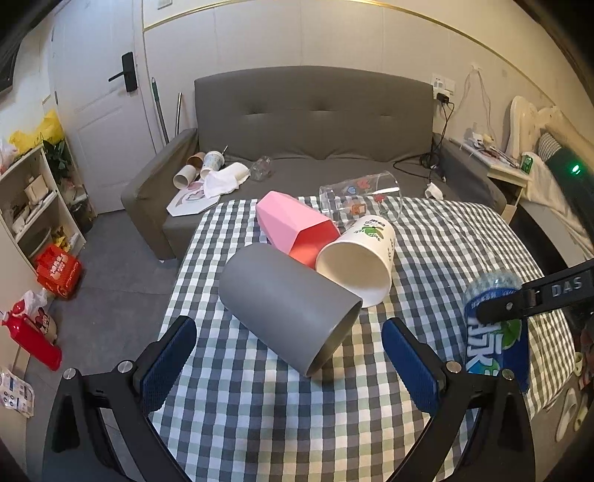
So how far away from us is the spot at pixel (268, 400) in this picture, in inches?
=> Around 6.1 in.
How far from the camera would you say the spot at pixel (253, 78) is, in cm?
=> Around 78.6 cm.
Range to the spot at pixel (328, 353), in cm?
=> Around 18.1 cm.
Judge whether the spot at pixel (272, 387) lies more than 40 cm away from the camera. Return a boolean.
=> False
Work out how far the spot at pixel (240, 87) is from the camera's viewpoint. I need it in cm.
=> Around 81.0 cm.
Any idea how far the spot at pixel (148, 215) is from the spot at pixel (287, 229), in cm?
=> Around 66.7 cm.
